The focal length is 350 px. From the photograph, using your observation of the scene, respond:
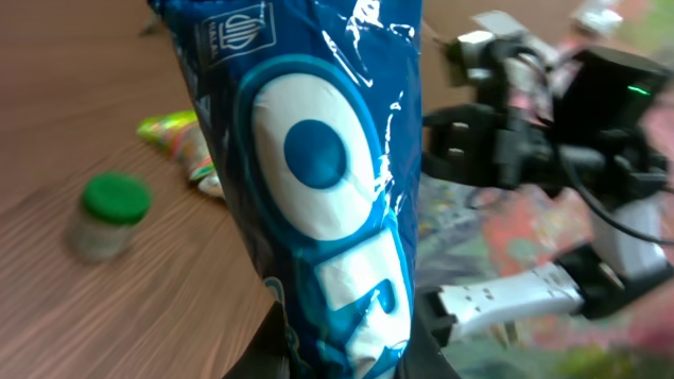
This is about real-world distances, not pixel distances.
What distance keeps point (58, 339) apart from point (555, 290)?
0.593 m

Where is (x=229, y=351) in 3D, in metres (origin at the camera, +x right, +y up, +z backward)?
(-0.133, -0.201, -0.425)

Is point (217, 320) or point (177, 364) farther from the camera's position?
point (217, 320)

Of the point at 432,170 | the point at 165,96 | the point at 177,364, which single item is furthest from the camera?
the point at 165,96

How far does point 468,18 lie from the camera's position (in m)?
0.891

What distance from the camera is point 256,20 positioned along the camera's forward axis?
5.8cm

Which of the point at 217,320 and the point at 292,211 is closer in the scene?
the point at 292,211

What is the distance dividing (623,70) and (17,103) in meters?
0.705

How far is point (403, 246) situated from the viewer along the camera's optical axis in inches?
2.48

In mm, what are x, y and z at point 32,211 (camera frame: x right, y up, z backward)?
(-349, -26, -391)

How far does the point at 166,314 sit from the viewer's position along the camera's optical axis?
15.98 inches

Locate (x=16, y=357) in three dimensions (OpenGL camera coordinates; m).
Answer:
(-0.279, -0.146, -0.298)

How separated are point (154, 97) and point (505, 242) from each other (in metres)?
1.043

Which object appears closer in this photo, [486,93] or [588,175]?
[486,93]

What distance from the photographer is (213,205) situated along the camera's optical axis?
592mm

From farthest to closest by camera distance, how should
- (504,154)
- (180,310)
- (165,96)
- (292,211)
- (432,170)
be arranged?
(165,96) > (180,310) > (432,170) > (504,154) > (292,211)

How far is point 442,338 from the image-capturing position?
1.502 feet

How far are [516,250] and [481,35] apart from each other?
3.166 feet

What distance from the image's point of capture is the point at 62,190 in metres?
0.432

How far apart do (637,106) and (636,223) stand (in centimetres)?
17.7

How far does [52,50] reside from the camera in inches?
23.96

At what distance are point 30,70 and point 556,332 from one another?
159.1 cm

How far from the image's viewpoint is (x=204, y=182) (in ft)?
1.879
